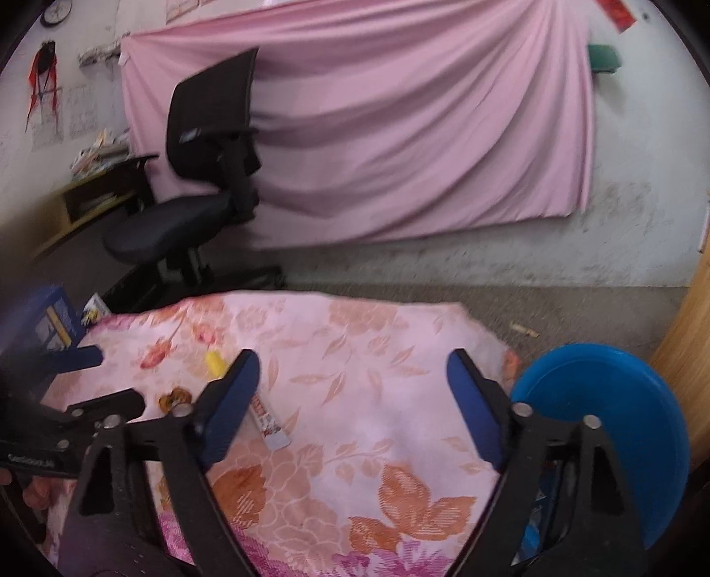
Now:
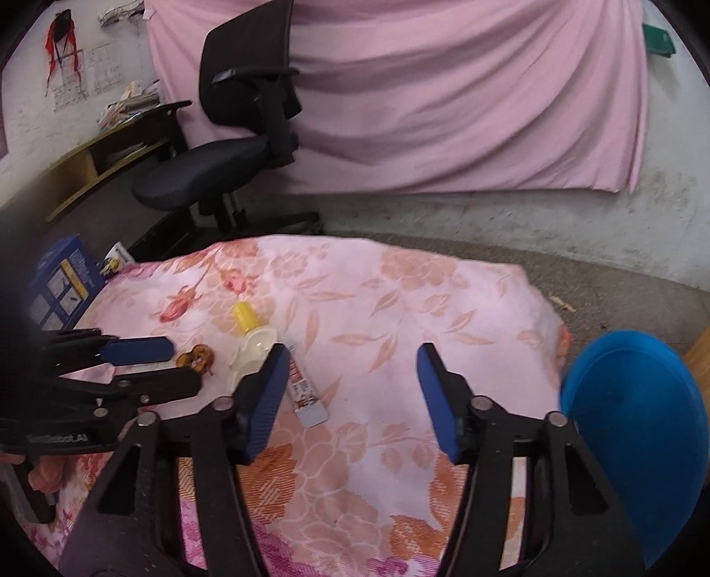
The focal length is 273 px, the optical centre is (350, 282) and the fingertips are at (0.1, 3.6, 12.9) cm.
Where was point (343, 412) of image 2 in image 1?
[302, 436]
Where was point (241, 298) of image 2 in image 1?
[211, 348]
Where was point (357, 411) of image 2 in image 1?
[314, 435]
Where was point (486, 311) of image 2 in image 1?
[423, 346]
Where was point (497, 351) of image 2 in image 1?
[433, 380]
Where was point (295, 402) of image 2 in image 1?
[261, 432]
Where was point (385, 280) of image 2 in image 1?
[334, 328]
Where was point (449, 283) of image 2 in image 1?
[390, 326]
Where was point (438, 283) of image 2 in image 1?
[380, 327]
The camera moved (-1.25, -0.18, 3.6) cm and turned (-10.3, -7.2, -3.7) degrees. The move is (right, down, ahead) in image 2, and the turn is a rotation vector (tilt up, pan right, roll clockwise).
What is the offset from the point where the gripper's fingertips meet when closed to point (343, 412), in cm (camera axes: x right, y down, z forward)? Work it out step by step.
In image 1: (302, 436)
Lens distortion: too large to triangulate
Depth by eye ≈ 14.1 cm
Right of the camera ≈ -0.4 cm
Down from the camera ≈ 7.3 cm
From the fingertips = (right, down, depth) − fingertips = (-0.4, 7.3, 14.1) − (0.1, 3.6, 12.9) = (-0.5, 3.7, 1.2) cm
Would closing now pinch that exact spot? no
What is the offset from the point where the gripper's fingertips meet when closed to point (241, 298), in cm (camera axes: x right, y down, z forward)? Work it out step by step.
In image 1: (211, 348)
Lens distortion: too large to triangulate
Depth by eye ≈ 21.8 cm
Right of the camera ≈ -9.3 cm
Down from the camera ≈ 1.3 cm
From the fingertips = (right, down, depth) − fingertips = (-9.3, 1.3, 21.8) − (0.1, 3.6, 12.9) = (-9.4, -2.3, 8.9) cm
Would closing now pinch that exact spot? no
